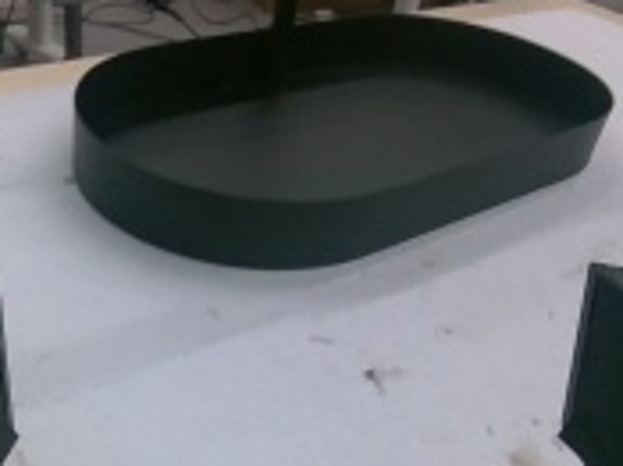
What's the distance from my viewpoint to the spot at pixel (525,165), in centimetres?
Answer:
36.7 cm from the camera.
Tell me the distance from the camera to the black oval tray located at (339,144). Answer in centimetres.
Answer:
That's 39.3 cm.
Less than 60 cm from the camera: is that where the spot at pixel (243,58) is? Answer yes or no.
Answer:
Yes.
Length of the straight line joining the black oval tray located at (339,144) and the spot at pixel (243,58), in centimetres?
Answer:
Around 7.5 cm.
